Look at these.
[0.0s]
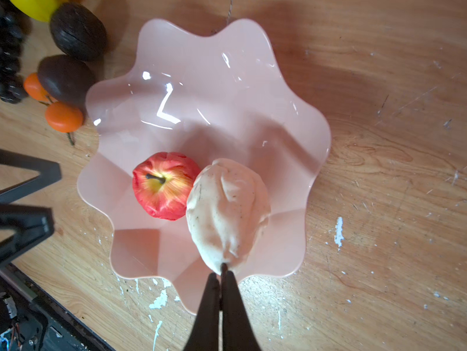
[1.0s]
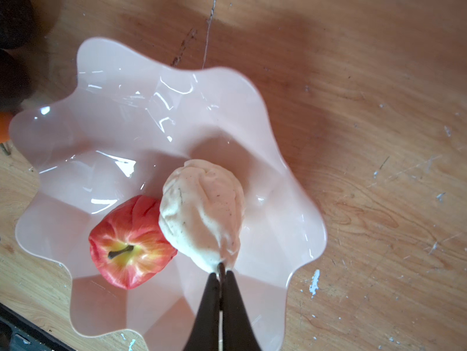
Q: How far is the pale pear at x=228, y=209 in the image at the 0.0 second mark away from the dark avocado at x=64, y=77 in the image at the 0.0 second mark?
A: roughly 27.4 cm
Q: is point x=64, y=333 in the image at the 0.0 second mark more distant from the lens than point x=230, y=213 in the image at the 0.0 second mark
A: yes
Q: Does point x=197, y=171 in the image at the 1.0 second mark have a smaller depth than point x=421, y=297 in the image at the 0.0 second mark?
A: yes
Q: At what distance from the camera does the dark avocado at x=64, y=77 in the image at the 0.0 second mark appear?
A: roughly 23.3 cm
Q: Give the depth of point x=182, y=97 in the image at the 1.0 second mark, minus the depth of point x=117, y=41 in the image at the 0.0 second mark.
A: -12.4 cm
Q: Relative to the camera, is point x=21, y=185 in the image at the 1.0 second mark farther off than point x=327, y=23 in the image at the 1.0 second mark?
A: yes
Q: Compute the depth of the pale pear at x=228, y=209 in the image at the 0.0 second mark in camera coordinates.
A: roughly 12.4 cm
